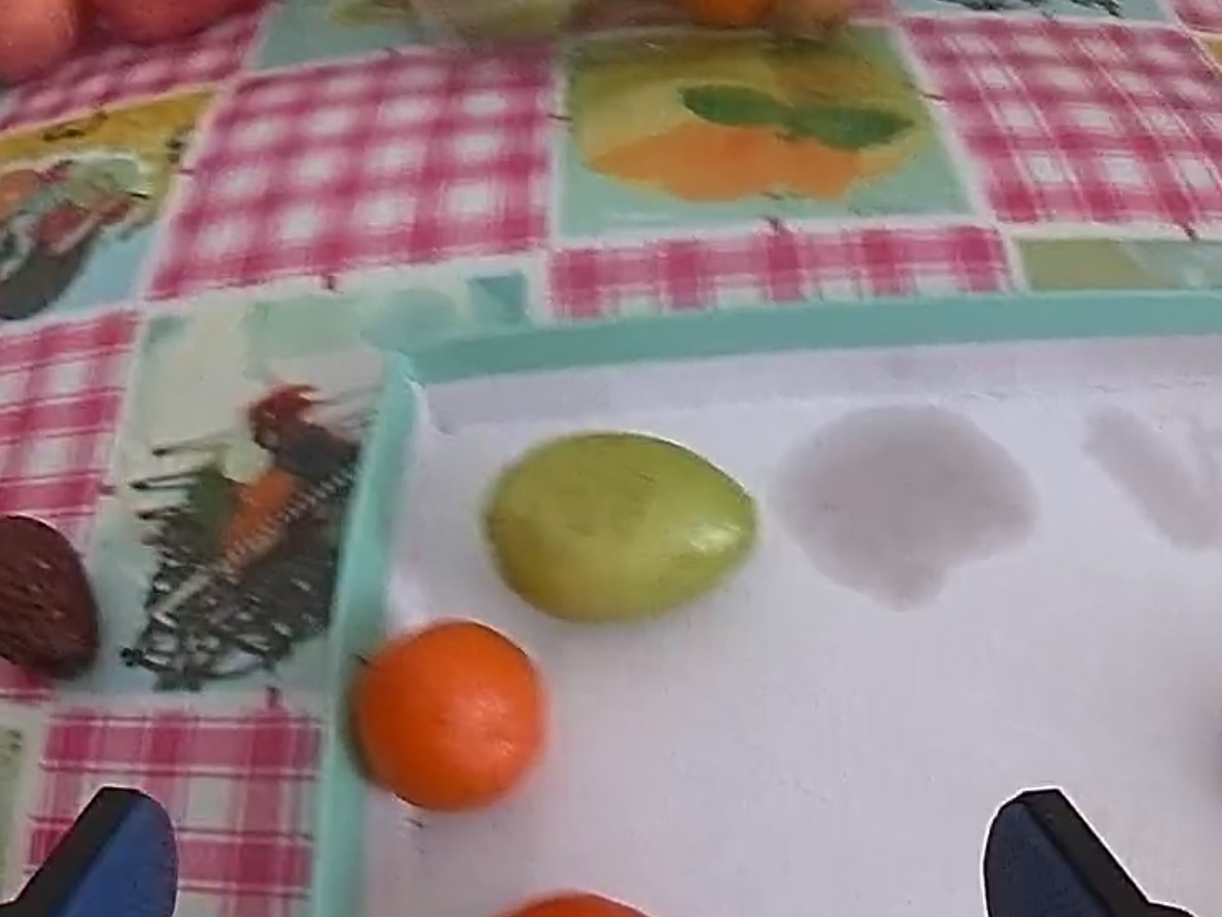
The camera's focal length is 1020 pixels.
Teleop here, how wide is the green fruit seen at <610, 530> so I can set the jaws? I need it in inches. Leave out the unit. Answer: 1.4
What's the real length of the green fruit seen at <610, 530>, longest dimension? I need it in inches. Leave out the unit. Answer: 2.0
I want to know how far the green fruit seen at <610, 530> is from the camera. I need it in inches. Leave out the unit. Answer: 7.3
